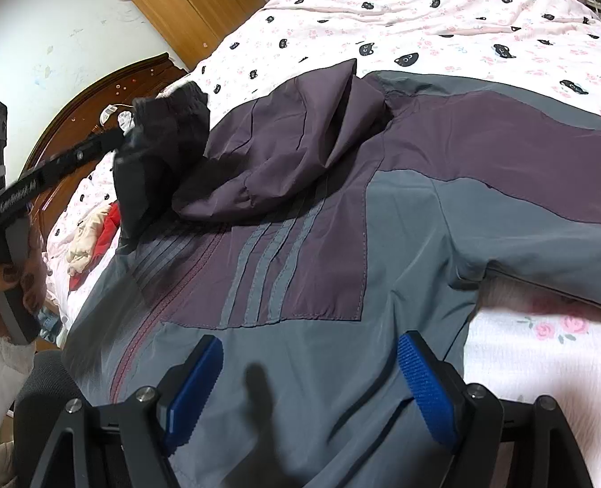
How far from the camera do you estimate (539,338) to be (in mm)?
69

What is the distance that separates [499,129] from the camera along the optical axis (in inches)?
4.80

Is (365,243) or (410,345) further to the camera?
(365,243)

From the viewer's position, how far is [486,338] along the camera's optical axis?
3.26 inches

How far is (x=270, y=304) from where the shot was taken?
13.7 cm

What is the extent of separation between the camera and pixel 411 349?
87 mm

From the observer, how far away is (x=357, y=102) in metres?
0.186

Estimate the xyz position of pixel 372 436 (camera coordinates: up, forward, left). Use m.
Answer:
(-0.070, 0.081, -0.026)

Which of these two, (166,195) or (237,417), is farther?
(166,195)

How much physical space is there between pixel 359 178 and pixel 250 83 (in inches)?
27.21

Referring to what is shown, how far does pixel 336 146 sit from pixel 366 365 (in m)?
0.135

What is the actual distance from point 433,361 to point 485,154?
108 mm

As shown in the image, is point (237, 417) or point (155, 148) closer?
point (237, 417)

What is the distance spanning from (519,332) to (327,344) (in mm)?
81

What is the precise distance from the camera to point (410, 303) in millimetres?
104

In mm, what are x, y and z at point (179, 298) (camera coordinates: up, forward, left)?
(-37, 177, 85)

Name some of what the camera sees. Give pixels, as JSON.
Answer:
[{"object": "dark wooden headboard", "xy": [76, 110]}]

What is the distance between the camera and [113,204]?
51.8 cm
